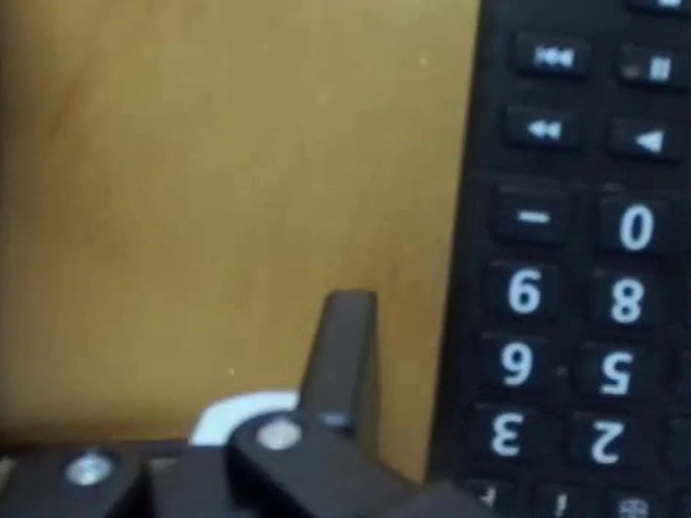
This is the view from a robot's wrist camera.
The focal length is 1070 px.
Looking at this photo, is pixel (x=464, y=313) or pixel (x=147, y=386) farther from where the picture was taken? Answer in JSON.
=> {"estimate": "pixel (x=147, y=386)"}
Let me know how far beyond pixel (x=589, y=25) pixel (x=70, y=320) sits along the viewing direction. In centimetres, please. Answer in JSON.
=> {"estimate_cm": 3.9}
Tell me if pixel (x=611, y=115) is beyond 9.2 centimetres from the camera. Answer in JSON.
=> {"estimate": true}
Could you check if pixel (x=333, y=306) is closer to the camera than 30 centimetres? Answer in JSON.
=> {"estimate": true}
